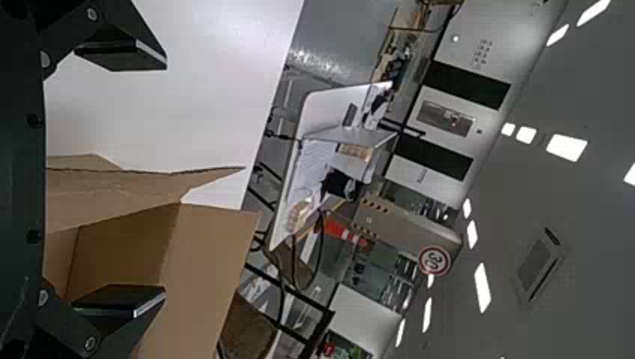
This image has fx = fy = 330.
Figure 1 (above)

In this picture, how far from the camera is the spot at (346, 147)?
about 1.44 m

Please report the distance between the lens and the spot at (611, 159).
about 3.02 m

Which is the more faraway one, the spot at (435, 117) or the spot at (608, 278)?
the spot at (435, 117)

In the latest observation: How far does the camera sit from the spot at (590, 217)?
about 2.95 m

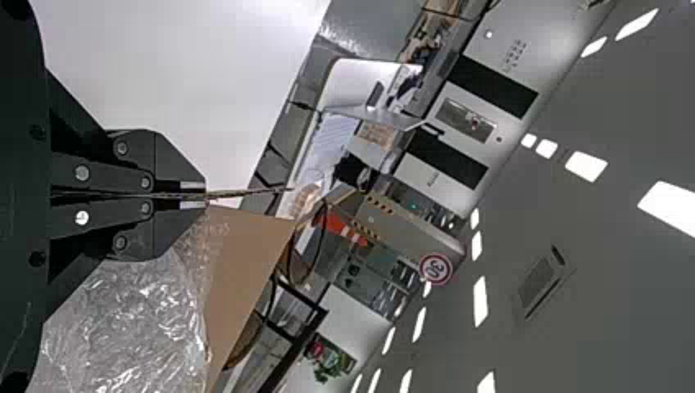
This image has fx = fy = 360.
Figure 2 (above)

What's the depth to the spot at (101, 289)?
about 0.20 m

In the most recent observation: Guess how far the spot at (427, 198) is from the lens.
about 8.75 m

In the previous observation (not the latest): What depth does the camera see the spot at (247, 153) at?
about 0.54 m

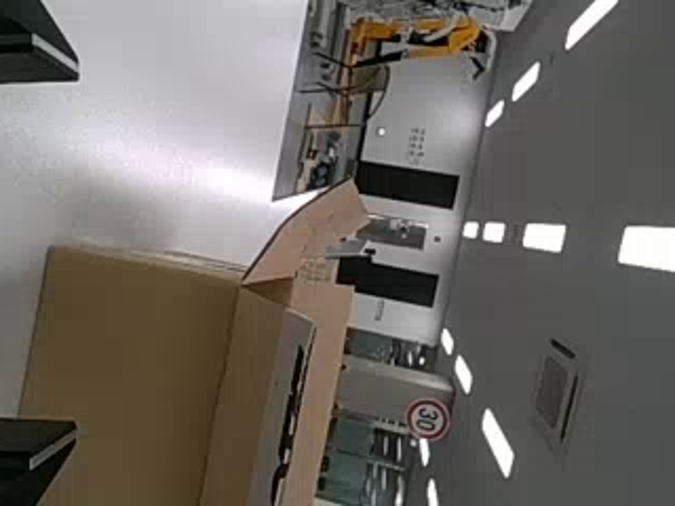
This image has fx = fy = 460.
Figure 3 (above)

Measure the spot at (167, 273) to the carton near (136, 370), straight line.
about 0.05 m

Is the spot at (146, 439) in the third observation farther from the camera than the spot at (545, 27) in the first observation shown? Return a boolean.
false

